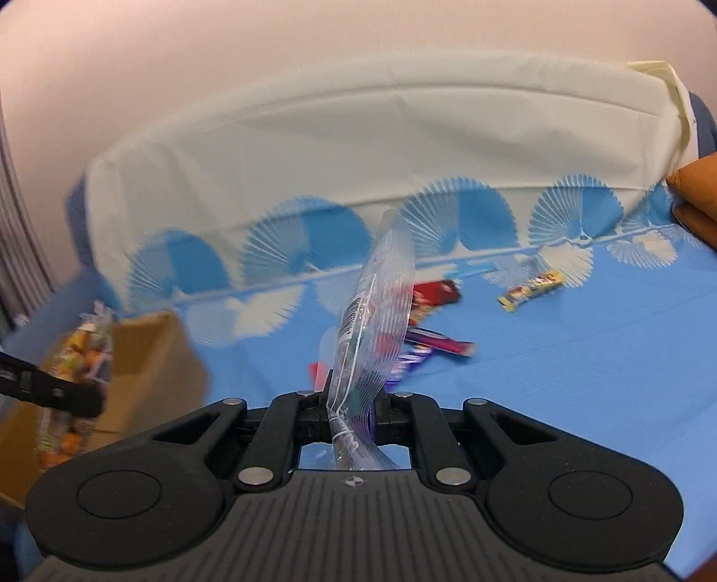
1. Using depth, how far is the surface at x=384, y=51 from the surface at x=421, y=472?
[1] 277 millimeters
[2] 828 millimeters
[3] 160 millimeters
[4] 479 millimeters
2
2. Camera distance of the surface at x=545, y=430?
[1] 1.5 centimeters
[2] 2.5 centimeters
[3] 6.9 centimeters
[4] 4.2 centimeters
3
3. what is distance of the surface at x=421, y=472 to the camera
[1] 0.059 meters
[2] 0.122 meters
1
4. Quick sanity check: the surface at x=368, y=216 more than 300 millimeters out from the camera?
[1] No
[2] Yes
2
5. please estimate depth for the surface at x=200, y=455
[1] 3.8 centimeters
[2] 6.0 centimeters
2
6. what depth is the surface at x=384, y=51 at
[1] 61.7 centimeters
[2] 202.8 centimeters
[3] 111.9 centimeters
1
